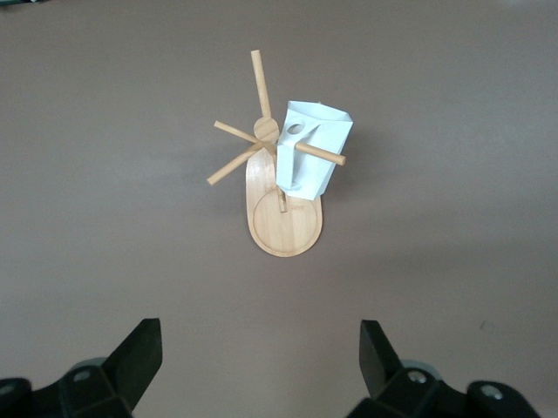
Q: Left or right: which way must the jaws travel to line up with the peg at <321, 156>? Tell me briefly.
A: Should be right.
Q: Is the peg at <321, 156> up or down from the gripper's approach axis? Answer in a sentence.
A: Move the gripper up.
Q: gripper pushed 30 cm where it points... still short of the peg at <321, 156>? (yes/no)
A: No.
